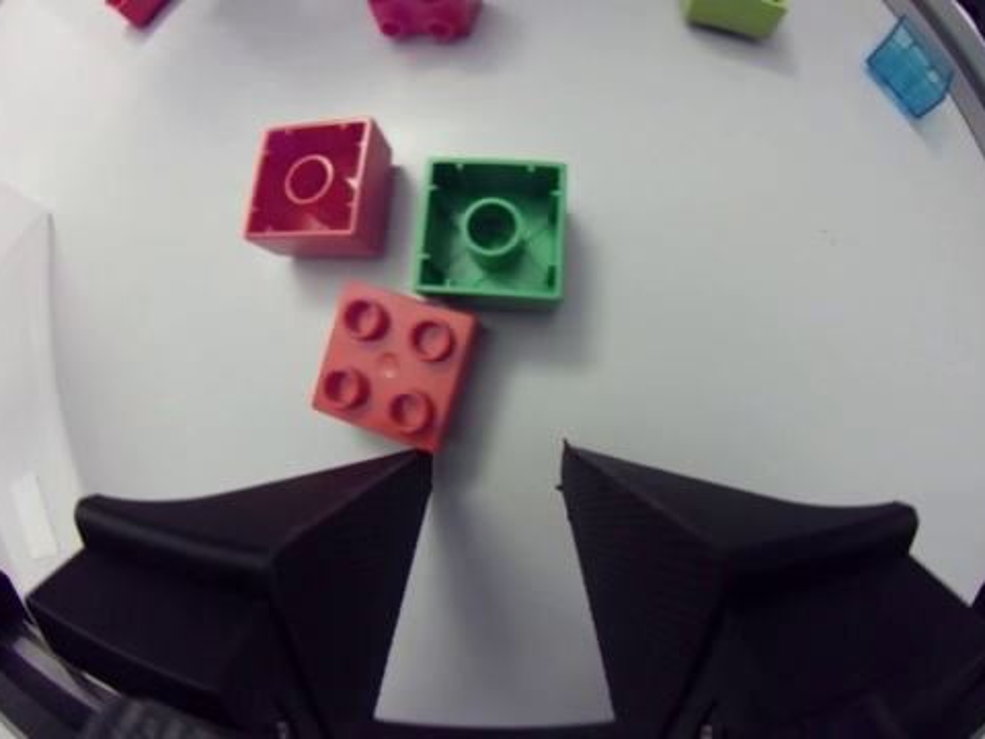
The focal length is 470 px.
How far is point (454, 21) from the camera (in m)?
0.118
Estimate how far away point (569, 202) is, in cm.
12.0
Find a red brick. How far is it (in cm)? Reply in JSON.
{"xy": [319, 187], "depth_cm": 11.1}
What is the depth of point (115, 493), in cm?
12.3
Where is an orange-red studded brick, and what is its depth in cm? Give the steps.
Location: (399, 362)
Edges: (327, 347), (463, 387)
Size in the image = √((463 − 327)² + (387 − 347)²) = 142 px
Real size ≈ 3.3 cm
Depth = focal length × real size / size in the image = 470 × 3.3 / 142 = 10.9 cm
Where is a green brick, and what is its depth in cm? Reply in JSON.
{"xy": [491, 224], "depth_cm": 10.6}
